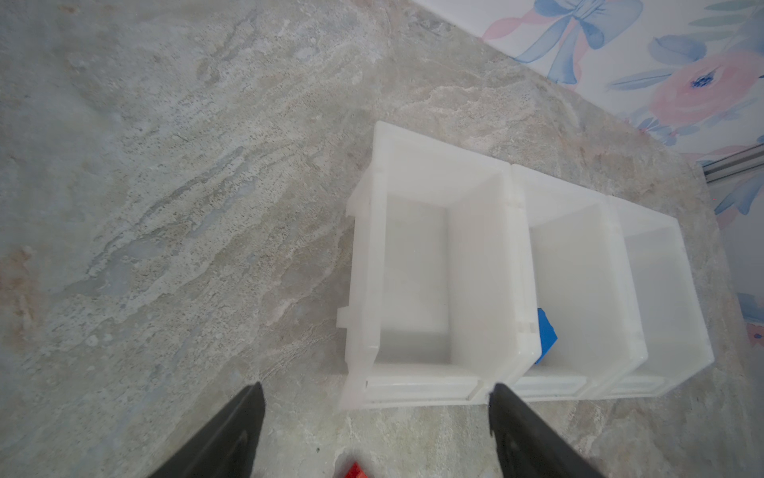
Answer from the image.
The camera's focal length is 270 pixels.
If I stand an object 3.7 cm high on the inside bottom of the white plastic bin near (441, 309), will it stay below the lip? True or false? True
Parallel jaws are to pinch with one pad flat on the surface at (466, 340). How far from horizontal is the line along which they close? 0°
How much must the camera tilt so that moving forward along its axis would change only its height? 27°
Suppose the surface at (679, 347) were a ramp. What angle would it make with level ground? 87°
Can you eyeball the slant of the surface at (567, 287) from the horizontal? 88°
